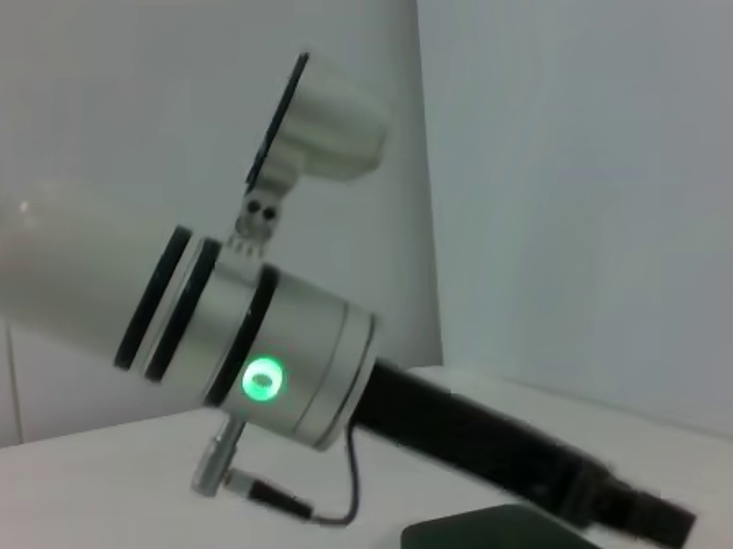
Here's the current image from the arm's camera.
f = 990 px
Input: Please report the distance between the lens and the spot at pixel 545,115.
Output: 70.5 cm
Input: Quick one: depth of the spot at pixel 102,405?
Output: 73.8 cm
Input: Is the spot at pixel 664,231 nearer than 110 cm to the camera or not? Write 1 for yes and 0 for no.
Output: 1
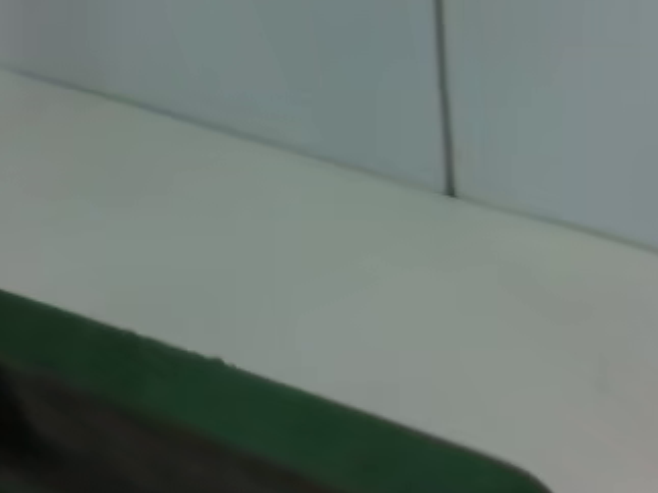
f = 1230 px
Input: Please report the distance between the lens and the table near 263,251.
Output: 42.6 cm
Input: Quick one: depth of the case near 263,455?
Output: 20.3 cm
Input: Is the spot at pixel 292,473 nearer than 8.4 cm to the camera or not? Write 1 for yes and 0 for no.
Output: 0
